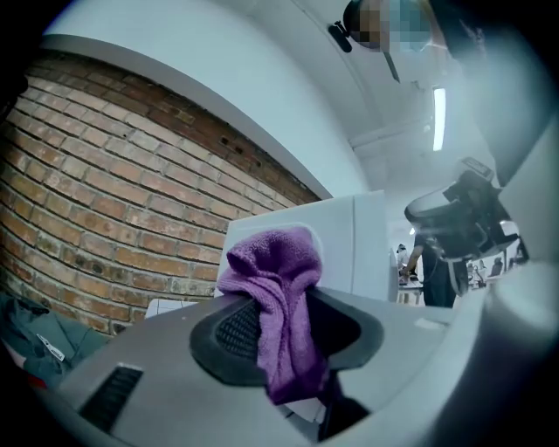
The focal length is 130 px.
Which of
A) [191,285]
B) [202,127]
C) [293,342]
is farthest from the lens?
[202,127]

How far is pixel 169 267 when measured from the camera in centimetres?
32.1

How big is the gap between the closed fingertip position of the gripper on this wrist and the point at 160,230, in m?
0.430

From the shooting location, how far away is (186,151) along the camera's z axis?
38.4cm

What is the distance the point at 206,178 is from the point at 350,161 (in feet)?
5.870

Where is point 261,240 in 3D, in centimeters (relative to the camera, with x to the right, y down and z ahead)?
(-1.6, 1.4, 9.9)

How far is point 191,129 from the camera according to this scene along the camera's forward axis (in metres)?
0.394

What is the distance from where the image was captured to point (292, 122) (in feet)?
2.114

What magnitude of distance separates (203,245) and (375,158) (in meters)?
3.190

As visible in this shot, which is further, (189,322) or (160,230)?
(160,230)

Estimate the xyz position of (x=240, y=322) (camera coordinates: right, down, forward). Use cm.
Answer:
(-2.6, 6.2, 6.9)

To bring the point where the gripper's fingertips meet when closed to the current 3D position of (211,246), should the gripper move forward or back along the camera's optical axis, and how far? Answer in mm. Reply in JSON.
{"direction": "forward", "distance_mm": 323}

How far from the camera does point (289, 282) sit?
99 millimetres

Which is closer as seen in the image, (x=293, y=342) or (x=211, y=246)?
(x=293, y=342)

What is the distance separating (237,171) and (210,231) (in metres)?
0.281

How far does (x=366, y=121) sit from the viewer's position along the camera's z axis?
158.5cm

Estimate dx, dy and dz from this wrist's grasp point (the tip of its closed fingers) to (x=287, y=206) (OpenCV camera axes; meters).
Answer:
(0.024, -0.146, 0.648)

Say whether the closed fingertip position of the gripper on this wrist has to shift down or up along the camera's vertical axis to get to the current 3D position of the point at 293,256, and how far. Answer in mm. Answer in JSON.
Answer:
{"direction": "up", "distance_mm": 27}

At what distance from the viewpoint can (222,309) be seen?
0.066 metres

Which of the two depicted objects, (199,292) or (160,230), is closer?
(160,230)

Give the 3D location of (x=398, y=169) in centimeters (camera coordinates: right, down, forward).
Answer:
(263.9, -119.7, 230.6)

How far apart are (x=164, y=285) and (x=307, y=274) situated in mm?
453

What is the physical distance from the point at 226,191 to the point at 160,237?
11.30 inches

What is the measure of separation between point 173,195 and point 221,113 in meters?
0.372

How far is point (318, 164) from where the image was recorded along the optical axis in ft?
2.629

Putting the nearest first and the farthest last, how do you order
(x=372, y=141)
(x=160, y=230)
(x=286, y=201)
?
1. (x=160, y=230)
2. (x=286, y=201)
3. (x=372, y=141)

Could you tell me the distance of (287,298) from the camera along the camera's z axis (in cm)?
9.4
